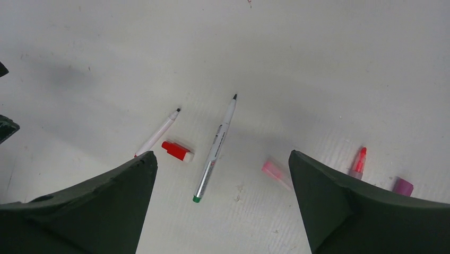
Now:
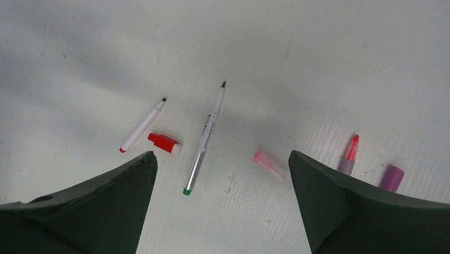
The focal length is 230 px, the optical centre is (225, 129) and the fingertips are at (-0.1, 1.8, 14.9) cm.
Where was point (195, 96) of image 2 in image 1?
[207, 107]
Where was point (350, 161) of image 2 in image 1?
[358, 173]
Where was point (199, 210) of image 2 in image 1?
[208, 218]
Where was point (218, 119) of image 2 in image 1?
[229, 129]
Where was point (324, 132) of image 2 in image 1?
[332, 144]
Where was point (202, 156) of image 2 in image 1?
[213, 164]
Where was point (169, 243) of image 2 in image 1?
[177, 250]
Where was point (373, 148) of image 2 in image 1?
[382, 161]
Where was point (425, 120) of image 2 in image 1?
[433, 134]
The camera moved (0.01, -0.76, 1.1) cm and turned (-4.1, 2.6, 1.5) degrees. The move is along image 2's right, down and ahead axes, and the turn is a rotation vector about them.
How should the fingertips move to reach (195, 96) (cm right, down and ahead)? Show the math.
Match in image 1: (207, 107)
Lens distortion: small
Corrected for the turn = (207, 107) rotated by (4.1, -2.6, -1.5) degrees = (195, 91)
Disparity in y = 91 - 96 = -5 px, too small to triangulate
Depth by eye: about 26.0 cm
Right of the camera = (x - centre x) * depth / focal length = (195 - 225) * 26.0 / 230 = -3.4 cm
Down from the camera = (y - centre y) * depth / focal length = (96 - 129) * 26.0 / 230 = -3.7 cm
From the fingertips = (right, down, depth) - fingertips = (-3.4, -3.7, 26.0) - (-0.1, 1.8, 14.9) = (-3.3, -5.5, 11.1) cm
Between the fingers? no
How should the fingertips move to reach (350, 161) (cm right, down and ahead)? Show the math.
Match in image 1: (358, 173)
Lens distortion: small
Corrected for the turn = (358, 173) rotated by (4.1, -2.6, -1.5) degrees = (344, 152)
Disparity in y = 152 - 161 = -9 px, too small to triangulate
Depth by eye: about 22.3 cm
Right of the camera = (x - centre x) * depth / focal length = (350 - 225) * 22.3 / 230 = 12.1 cm
Down from the camera = (y - centre y) * depth / focal length = (161 - 129) * 22.3 / 230 = 3.1 cm
From the fingertips = (right, down, depth) - fingertips = (12.1, 3.1, 22.3) - (-0.1, 1.8, 14.9) = (12.2, 1.3, 7.4) cm
Between the fingers? no
